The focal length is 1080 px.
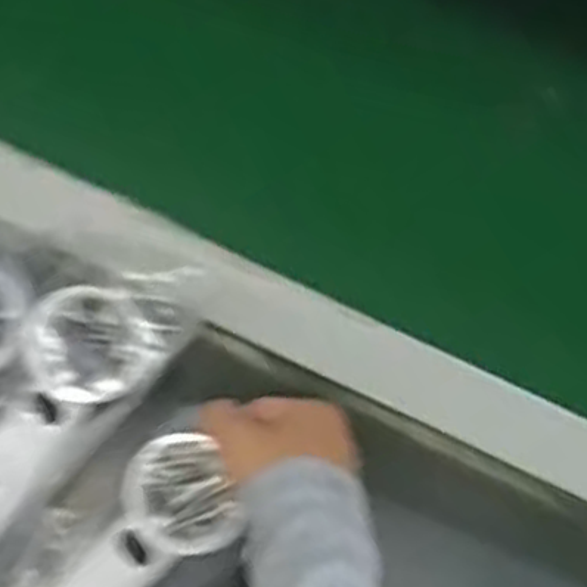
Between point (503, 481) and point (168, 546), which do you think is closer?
point (168, 546)

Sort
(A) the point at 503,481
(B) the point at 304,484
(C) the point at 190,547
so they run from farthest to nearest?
1. (A) the point at 503,481
2. (C) the point at 190,547
3. (B) the point at 304,484

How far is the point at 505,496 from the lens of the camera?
578mm

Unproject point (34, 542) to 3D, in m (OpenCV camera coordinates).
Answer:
(-0.137, 0.132, 0.563)

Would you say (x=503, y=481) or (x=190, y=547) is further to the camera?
(x=503, y=481)

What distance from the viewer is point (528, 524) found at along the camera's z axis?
0.585m

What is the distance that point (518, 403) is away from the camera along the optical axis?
23.61 inches

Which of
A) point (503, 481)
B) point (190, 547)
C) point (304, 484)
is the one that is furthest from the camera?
point (503, 481)

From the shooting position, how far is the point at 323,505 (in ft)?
1.505

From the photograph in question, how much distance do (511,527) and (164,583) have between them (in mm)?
192

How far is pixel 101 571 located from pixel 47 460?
6.2 centimetres

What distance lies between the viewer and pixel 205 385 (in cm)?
57.8

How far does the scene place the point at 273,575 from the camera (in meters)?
0.445

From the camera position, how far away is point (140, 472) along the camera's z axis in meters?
0.518

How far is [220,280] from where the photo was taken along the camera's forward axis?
0.590m

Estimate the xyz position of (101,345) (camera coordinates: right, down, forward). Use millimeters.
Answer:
(-96, 26, 536)

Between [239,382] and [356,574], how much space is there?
16.3 centimetres

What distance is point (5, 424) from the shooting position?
535 millimetres

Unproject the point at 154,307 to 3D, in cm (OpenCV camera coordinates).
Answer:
(-7.0, 0.7, 53.9)

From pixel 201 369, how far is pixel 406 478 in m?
0.124

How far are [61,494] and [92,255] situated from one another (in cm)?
12.9

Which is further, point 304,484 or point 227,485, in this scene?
point 227,485

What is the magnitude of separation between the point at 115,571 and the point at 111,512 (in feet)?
0.105
